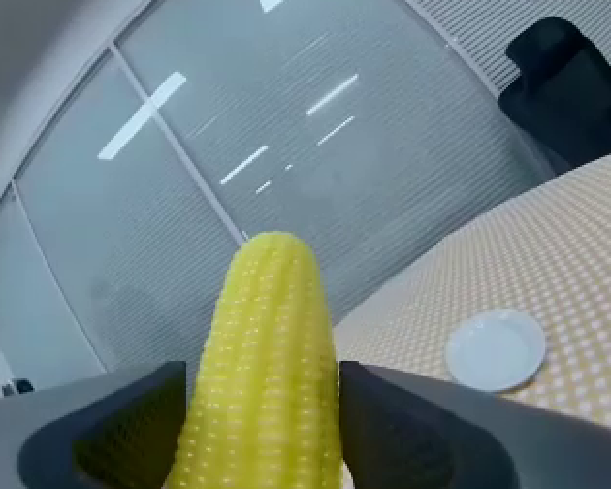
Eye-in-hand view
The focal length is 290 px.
Checking: how far is the plate at (493, 354) from my camera right now? Answer in meters. Round it.
0.34 meters
How far away does point (295, 326) sit from the point where this was shot? Answer in meters. Round it.
0.09 meters
Quick one: depth of point (183, 243)? Answer in meters. Round it.
1.15 meters
distance camera point (295, 290)
Answer in meters. Round it.
0.10 meters
Taking depth into account, what's the distance between the plate at (493, 354) and point (233, 39)? Answer in meters. Round it.
1.30 meters
